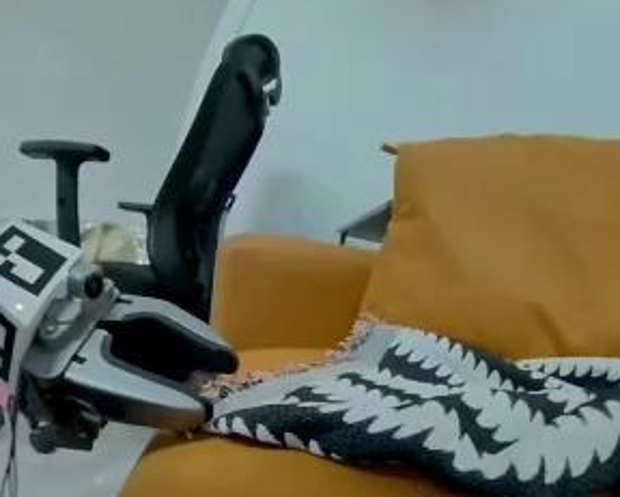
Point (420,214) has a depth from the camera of 472 mm.
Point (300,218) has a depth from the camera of 1435 mm.
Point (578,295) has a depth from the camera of 282 mm.
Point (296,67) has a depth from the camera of 1536 mm.
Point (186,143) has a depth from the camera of 807 mm.
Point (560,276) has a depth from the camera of 304 mm.
